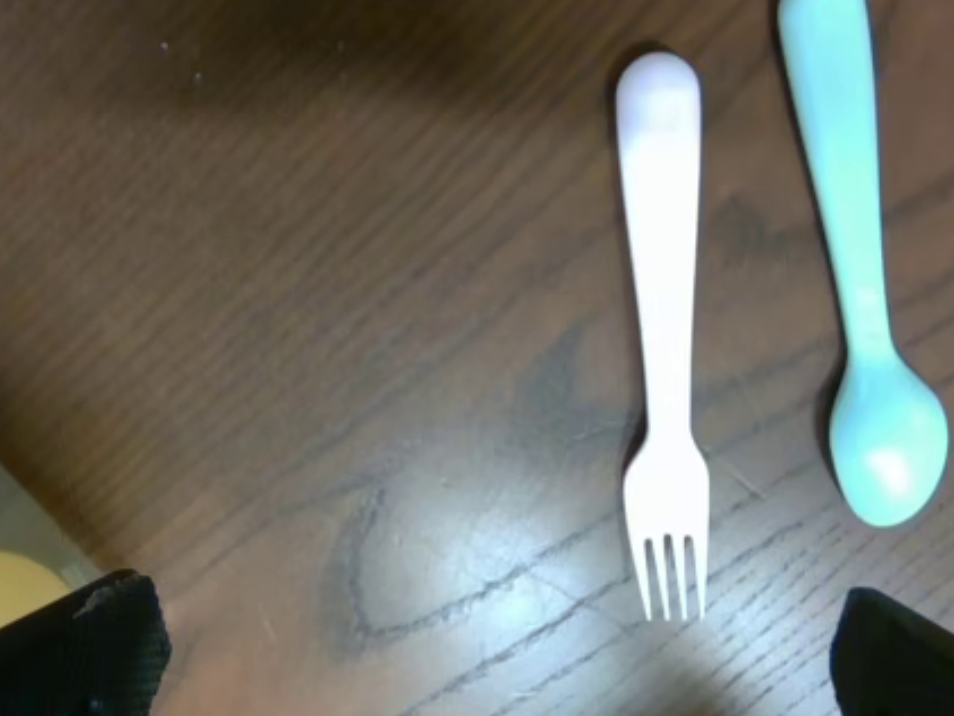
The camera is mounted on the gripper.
Operator: side-to-side offset of the spoon from fingertips
(in centimetres) A rough figure will do. Tell me briefly.
Robot: Roughly 11 cm right for the spoon.
Operator: For the fingers to point straight at the fork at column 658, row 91, how much horizontal and vertical travel is needed? (in centimetres) A rough figure will do. Tell me briefly.
Robot: Go 4 cm right and 6 cm up.
Operator: How far should I advance the hand so its fingertips are level with the spoon? (in centimetres) A rough figure will do. Tell me briefly.
Robot: Approximately 11 cm.
Operator: Teleop check — nudging the hand 20 cm forward, would it still be short of the fork?
Robot: No
